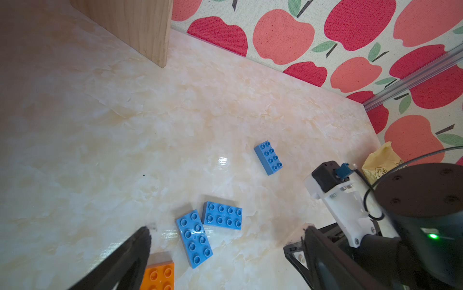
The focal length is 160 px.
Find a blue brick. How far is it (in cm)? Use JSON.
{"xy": [198, 250], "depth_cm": 22.7}
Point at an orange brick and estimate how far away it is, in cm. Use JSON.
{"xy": [158, 277], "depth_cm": 19.8}
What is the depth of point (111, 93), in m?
0.283
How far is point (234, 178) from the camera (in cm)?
31.5
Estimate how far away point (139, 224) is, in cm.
22.7
